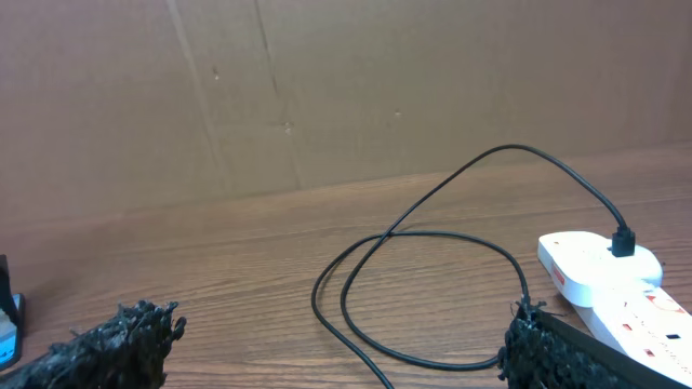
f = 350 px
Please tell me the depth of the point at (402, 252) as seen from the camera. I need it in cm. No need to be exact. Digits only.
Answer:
43
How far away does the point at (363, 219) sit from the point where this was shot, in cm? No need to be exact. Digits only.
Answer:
52
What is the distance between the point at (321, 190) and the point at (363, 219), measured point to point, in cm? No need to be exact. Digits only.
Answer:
15
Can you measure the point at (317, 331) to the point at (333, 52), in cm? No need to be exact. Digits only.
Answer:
42
